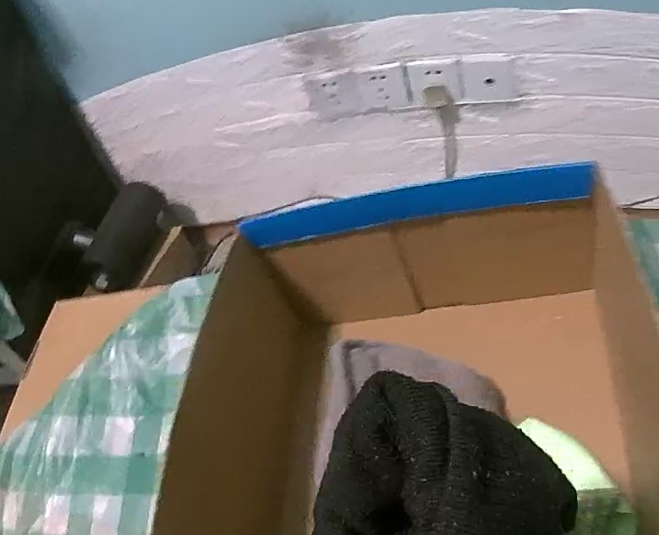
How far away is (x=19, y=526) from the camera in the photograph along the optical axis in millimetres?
353

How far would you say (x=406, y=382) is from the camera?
0.309 feet

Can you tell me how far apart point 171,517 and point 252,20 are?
2.503 ft

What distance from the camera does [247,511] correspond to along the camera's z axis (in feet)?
0.88

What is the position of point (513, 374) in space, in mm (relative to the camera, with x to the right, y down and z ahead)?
(115, 66, 307)

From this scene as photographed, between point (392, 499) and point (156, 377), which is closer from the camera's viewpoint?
point (392, 499)

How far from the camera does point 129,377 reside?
0.42 meters

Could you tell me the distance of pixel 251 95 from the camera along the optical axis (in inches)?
34.64

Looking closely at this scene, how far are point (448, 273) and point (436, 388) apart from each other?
9.79 inches

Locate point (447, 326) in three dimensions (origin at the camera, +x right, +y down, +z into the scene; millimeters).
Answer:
(82, 40, 350)

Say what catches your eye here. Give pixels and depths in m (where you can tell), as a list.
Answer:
- grey folded cloth [404, 367]
- open cardboard box [235, 396]: 0.290 m
- black knit hat [438, 532]: 0.077 m

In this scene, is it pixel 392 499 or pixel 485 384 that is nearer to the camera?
pixel 392 499

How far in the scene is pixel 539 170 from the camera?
0.874 ft

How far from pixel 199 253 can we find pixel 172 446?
94.5cm

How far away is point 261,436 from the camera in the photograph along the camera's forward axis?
0.30 meters

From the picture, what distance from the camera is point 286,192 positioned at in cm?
103.6

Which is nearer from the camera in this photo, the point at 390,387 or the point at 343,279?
the point at 390,387

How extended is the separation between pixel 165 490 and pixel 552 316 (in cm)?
26.2
